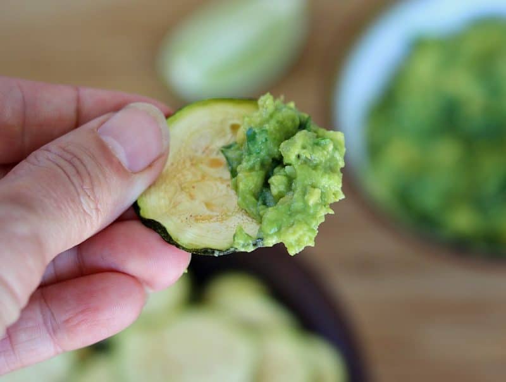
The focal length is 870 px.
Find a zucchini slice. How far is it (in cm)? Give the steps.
Pixel: (244, 177)
Edge pixels: (138, 202), (343, 154)
Apparent span = √((343 − 138)² + (202 − 154)²) = 211 px
Real span ≈ 5.0 cm
Distance from the camera = focal length × real span ÷ apparent span = 870 × 5.0 ÷ 211 = 20.6 cm
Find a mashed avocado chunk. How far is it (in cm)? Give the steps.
Pixel: (284, 174)
Edge pixels: (281, 100), (290, 253)
Apparent span = √((290 − 281)² + (253 − 100)²) = 153 px
Real span ≈ 3.5 cm
Distance from the camera = focal length × real span ÷ apparent span = 870 × 3.5 ÷ 153 = 19.9 cm
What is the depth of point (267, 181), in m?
0.205
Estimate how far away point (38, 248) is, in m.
0.181
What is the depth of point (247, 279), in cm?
29.7
